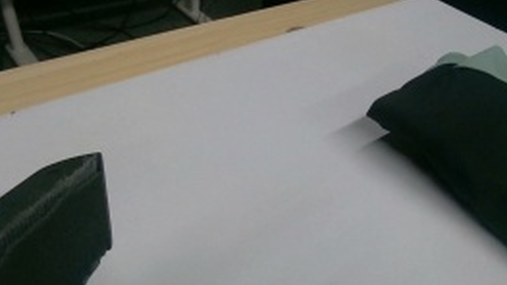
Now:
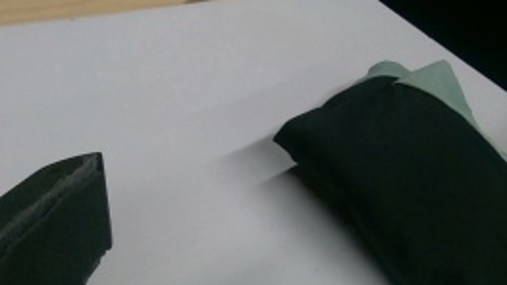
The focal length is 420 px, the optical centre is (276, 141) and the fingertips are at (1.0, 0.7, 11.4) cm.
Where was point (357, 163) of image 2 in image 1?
[429, 122]
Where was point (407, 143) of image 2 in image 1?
[466, 107]
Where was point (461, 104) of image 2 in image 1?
out of view
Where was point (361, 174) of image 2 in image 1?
[432, 129]
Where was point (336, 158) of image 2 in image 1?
[413, 121]
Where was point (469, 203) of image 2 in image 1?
out of view
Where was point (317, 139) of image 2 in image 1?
[399, 111]
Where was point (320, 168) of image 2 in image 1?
[404, 130]
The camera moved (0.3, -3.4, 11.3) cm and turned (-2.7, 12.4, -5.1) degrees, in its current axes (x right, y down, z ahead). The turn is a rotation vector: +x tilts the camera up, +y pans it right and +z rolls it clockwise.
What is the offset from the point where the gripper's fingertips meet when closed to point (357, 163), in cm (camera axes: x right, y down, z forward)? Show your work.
Match in image 1: (429, 122)
Lens distortion: small
Without the rotation = (429, 122) rotated by (2.7, -12.4, 5.1) degrees = (334, 113)
Disparity in y = 113 − 163 = -50 px
Pixels from centre = 113 − 141 = -28 px
Depth = (focal length × move down − pixels from centre × move ahead) ÷ disparity = (420 × (-3.4) − (-28) × 11.3) ÷ (-50) = (-1428 − (-316.4)) ÷ (-50) = -1111.6 ÷ (-50) = 22.2 cm
Right of the camera = (x − centre x) × depth ÷ focal length = (357 − 276) × 22.2 ÷ 420 = 4.3 cm
Down from the camera = (y − centre y) × depth ÷ focal length = (163 − 141) × 22.2 ÷ 420 = 1.2 cm
From the fingertips = (right, down, depth) − fingertips = (4.3, 1.2, 22.2) − (1.0, 0.7, 11.4) = (3.3, 0.5, 10.8) cm
Between the fingers? no
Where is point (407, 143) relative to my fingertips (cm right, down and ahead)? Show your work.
Match in image 1: (466, 107)
Lens distortion: small
Without the rotation = (466, 107) rotated by (2.7, -12.4, 5.1) degrees = (368, 102)
Disparity in y = 102 − 143 = -41 px
Pixels from centre = 102 − 141 = -39 px
Depth = (focal length × move down − pixels from centre × move ahead) ÷ disparity = (420 × (-3.4) − (-39) × 11.3) ÷ (-41) = (-1428 − (-440.7)) ÷ (-41) = -987.3 ÷ (-41) = 24.1 cm
Right of the camera = (x − centre x) × depth ÷ focal length = (407 − 276) × 24.1 ÷ 420 = 7.5 cm
Down from the camera = (y − centre y) × depth ÷ focal length = (143 − 141) × 24.1 ÷ 420 = 0.1 cm
From the fingertips = (right, down, depth) − fingertips = (7.5, 0.1, 24.1) − (1.0, 0.7, 11.4) = (6.5, -0.6, 12.7) cm
Between the fingers? no
